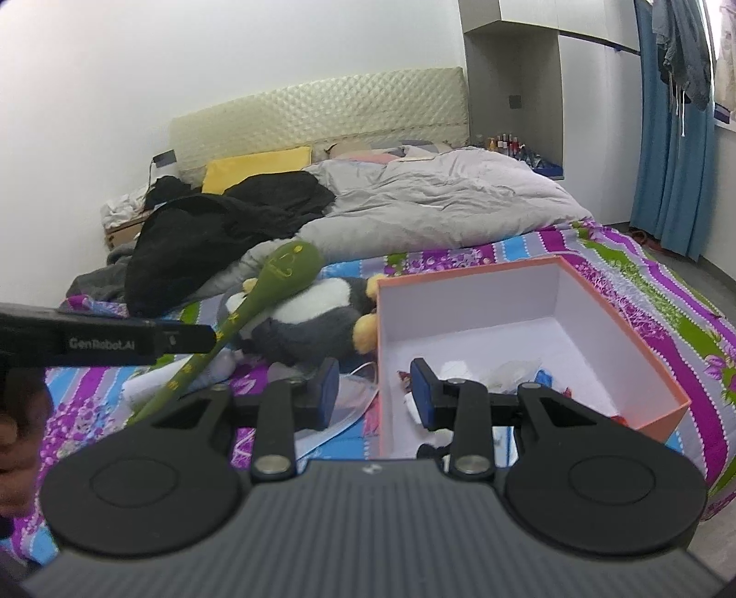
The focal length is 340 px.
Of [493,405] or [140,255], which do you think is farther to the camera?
[140,255]

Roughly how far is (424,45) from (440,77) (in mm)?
248

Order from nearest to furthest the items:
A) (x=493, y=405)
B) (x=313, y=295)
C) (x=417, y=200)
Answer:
1. (x=493, y=405)
2. (x=313, y=295)
3. (x=417, y=200)

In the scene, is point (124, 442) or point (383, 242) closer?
point (124, 442)

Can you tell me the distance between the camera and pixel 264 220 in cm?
81.4

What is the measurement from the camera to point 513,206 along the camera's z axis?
2.878 ft

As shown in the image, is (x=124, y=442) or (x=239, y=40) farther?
(x=239, y=40)

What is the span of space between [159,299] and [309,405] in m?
0.774

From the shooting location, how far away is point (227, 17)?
4.864 feet

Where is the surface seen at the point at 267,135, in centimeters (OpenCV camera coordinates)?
(-61.6, -87.1, 180.7)

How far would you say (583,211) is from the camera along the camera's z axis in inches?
36.52

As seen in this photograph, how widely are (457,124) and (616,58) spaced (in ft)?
3.901

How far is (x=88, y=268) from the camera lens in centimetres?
143.1

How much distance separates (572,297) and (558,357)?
0.097 meters

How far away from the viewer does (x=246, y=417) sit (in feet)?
0.277

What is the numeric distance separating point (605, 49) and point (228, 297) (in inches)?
89.67

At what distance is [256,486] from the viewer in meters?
0.049

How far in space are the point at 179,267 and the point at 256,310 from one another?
316 mm

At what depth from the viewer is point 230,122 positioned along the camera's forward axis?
68.41 inches

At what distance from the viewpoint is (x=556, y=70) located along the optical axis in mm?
1420

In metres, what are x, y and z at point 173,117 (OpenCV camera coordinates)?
(-1.275, -1.059, 1.722)

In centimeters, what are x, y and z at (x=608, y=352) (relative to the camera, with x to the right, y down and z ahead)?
(31.5, 9.2, 37.4)

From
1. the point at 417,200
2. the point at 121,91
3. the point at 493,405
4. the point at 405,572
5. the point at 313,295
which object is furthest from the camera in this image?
the point at 121,91
